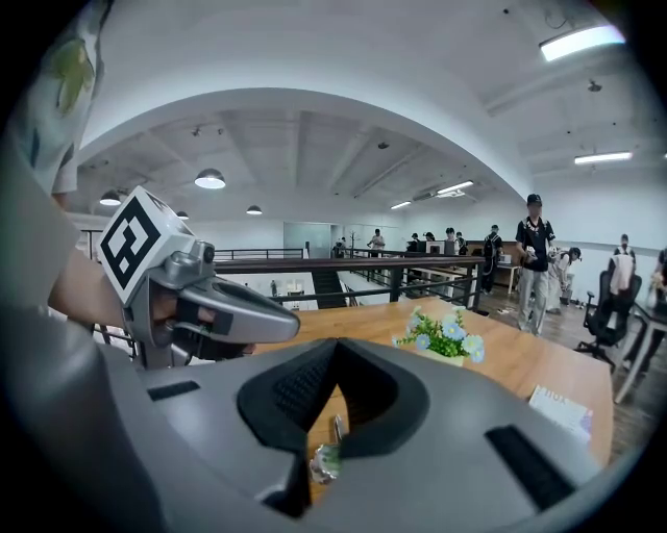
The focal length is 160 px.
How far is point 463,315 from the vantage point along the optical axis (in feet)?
2.02

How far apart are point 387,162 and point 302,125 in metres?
2.21

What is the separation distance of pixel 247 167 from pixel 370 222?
14.982ft

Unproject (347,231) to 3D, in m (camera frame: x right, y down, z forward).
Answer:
(0.401, -1.172, 5.720)

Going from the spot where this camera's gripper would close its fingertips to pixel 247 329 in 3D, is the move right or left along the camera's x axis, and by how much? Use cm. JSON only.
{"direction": "left", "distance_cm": 6.7}

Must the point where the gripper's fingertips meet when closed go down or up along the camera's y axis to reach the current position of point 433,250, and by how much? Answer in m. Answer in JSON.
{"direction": "up", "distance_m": 0.275}

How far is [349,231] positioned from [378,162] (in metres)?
2.69

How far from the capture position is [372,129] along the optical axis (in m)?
2.40

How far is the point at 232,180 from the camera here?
4167 mm

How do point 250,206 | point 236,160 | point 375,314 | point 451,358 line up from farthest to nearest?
1. point 250,206
2. point 236,160
3. point 375,314
4. point 451,358

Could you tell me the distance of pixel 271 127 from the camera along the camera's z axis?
7.861ft

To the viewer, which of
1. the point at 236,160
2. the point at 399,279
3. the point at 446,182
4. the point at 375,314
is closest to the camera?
the point at 375,314

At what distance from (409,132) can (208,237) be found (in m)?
6.47

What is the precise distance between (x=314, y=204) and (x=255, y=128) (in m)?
3.20

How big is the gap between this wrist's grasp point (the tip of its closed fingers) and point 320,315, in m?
0.60

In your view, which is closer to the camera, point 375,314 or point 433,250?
point 375,314

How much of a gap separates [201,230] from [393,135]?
21.357 feet

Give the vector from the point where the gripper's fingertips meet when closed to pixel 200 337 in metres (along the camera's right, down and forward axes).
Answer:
(-0.125, 0.019, 0.008)

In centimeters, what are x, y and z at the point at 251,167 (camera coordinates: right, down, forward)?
(-245.8, -278.4, 378.6)

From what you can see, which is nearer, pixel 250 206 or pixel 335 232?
pixel 250 206

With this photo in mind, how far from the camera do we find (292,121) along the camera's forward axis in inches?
86.82

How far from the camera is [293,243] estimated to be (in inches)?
223.14

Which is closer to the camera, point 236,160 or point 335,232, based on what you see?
point 236,160

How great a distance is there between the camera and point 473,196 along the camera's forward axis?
3315mm

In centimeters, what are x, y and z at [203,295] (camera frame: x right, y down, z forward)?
(-10.9, 2.6, 10.4)

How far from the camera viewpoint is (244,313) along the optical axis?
0.11 metres

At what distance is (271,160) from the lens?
11.771ft
